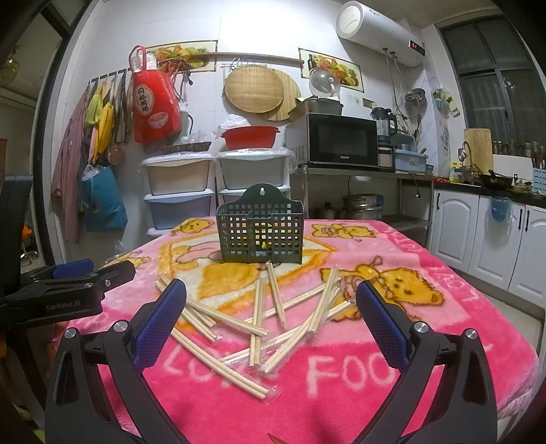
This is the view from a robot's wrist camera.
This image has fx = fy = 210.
Point (346,333) appears at a camera distance of 21.3 centimetres.
In this photo, of point (176,334) and point (370,167), the one closer to the camera is point (176,334).
Point (240,53) appears at a camera distance of 104.5 centimetres.
Between point (370,167) and point (240,53), the distance is 111.0 centimetres.
In camera coordinates, point (206,376) has a depth of 15.7 centimetres.
The camera sees point (213,103) at a depth of 111.3 centimetres.
